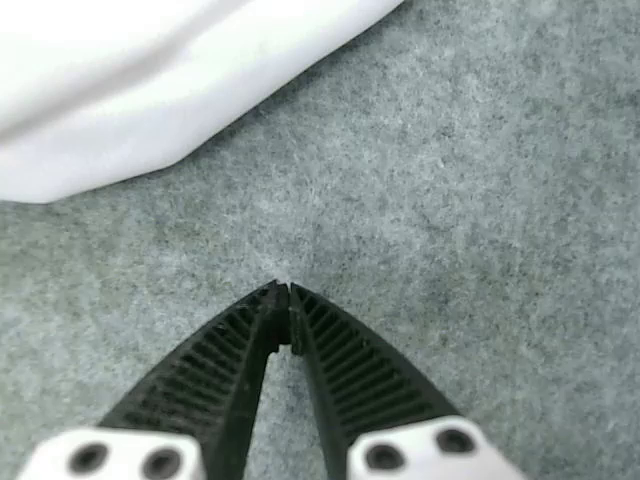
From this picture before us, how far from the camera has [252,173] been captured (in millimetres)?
137

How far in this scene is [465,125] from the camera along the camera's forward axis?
138 millimetres

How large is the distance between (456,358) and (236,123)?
97 millimetres

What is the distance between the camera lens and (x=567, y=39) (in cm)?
14.0

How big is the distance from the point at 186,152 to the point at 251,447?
90 mm

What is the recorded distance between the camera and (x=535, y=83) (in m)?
0.139

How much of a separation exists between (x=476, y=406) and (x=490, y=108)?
0.294ft

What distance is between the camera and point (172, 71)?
5.39 inches

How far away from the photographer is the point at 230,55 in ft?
0.450

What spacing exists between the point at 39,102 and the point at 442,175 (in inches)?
4.77

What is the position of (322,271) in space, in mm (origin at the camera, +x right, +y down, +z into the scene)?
(3, 11, 136)

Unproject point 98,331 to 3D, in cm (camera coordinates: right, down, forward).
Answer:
(-6.4, 2.9, 13.6)

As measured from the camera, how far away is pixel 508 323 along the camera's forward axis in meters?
0.136

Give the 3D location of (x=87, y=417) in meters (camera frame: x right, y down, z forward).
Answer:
(-0.067, 0.054, 0.135)

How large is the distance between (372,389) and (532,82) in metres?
0.107

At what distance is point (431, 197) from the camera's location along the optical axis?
0.137m

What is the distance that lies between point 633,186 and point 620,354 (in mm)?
51

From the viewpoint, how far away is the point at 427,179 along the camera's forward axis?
0.450 feet
